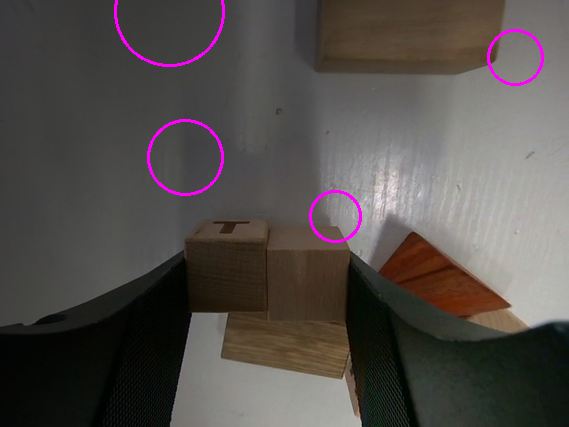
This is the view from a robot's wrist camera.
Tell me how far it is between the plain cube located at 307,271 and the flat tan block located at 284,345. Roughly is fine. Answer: 5 cm
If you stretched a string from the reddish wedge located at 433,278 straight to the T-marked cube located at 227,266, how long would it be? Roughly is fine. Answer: 8 cm
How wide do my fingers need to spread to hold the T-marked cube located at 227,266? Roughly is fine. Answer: 3 cm
